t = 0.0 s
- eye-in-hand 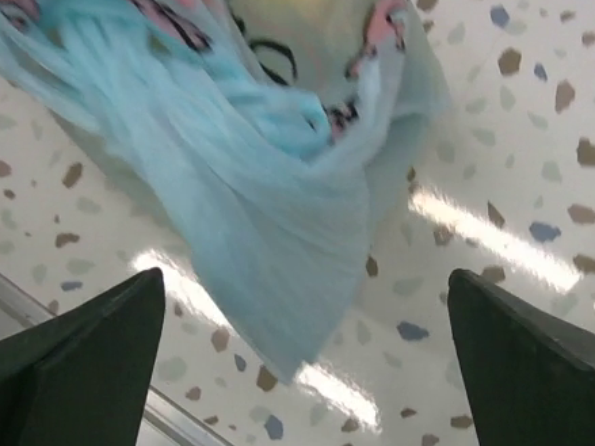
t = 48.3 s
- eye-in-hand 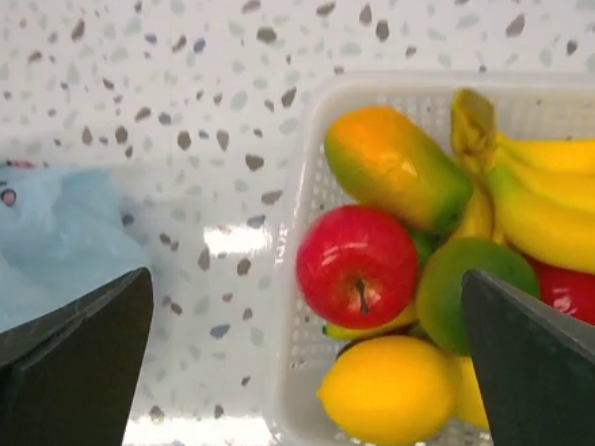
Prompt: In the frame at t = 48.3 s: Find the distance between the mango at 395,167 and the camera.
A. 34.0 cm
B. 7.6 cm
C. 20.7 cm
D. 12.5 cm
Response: A

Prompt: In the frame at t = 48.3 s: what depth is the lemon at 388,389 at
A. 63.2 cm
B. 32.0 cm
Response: B

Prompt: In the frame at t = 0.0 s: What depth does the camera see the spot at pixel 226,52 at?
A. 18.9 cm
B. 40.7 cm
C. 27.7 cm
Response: A

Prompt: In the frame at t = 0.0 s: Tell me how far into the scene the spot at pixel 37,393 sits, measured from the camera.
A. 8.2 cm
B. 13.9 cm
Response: A

